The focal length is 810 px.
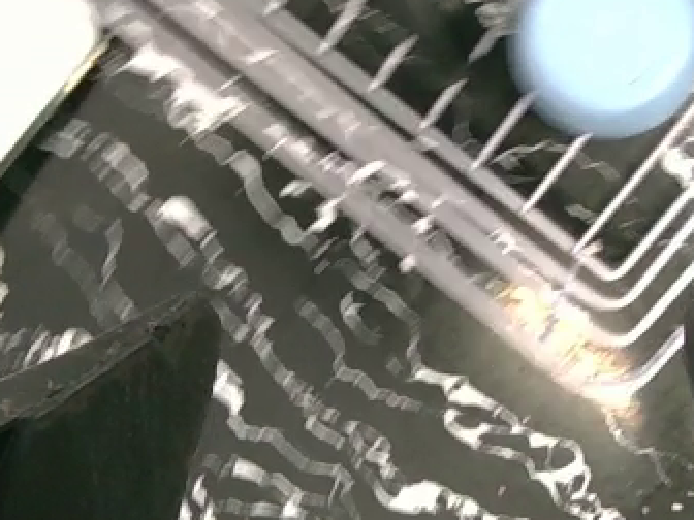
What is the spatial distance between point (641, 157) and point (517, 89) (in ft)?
0.21

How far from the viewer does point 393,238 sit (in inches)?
15.70

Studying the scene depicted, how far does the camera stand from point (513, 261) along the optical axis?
0.38m

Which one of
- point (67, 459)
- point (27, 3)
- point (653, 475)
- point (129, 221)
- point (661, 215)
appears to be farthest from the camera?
point (129, 221)

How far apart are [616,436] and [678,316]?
6.7 cm

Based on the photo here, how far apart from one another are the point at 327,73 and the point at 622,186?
0.15 meters

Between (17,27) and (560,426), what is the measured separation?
329 millimetres

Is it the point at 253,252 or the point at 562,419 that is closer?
the point at 562,419

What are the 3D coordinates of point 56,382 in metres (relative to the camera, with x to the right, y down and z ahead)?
(-0.035, 0.015, 0.104)

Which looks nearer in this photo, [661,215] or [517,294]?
[661,215]

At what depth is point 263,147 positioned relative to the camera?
411 millimetres

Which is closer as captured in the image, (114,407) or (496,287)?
(114,407)

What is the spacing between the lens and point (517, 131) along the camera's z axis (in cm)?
36.9

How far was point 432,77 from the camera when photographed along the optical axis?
1.238 ft

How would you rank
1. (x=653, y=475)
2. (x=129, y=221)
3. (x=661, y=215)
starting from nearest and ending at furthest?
(x=661, y=215) < (x=653, y=475) < (x=129, y=221)

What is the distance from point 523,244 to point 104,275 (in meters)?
0.23

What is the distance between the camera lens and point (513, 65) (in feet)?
1.20

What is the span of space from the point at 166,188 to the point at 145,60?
6.6cm

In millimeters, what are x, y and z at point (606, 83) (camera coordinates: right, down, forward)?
(79, -54, 234)

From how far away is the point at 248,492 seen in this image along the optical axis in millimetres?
451

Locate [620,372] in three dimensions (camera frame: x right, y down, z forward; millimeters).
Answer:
(131, 54, 375)

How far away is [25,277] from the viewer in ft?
1.54

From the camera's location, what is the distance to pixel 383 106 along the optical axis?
0.39 metres
